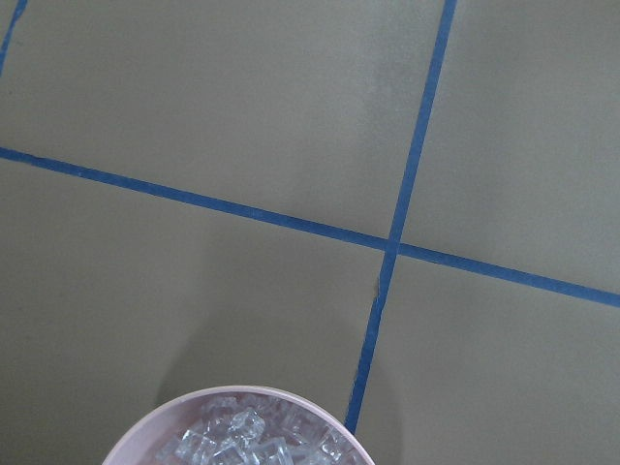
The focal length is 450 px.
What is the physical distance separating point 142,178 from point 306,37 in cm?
19.8

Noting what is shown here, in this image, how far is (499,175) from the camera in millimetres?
383

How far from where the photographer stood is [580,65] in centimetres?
39.0

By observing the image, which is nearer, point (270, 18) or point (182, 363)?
point (182, 363)

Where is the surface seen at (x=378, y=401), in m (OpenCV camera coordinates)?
(0.055, 0.140, 0.367)

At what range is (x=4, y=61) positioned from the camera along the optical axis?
431 mm

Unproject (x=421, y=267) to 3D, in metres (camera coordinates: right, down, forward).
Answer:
(0.093, 0.031, 0.378)

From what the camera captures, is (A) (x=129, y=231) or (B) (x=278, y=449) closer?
(B) (x=278, y=449)

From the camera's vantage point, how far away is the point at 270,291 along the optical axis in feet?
1.262

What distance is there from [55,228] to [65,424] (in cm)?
17.2

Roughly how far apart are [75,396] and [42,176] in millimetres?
200

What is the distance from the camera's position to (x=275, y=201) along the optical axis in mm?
394

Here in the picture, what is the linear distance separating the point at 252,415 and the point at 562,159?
1.068 ft

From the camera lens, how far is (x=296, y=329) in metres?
0.379

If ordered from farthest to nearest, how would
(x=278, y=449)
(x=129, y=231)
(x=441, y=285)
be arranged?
1. (x=129, y=231)
2. (x=441, y=285)
3. (x=278, y=449)

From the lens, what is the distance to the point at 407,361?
369mm

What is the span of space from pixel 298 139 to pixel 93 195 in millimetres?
194

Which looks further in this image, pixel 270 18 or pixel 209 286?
pixel 270 18

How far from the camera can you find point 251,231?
0.393 m

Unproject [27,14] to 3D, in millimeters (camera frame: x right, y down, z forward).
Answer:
(-278, -213, 436)

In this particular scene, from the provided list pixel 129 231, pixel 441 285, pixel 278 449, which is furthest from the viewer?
pixel 129 231

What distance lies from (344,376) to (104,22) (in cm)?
39.6

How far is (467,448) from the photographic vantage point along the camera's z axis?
358mm
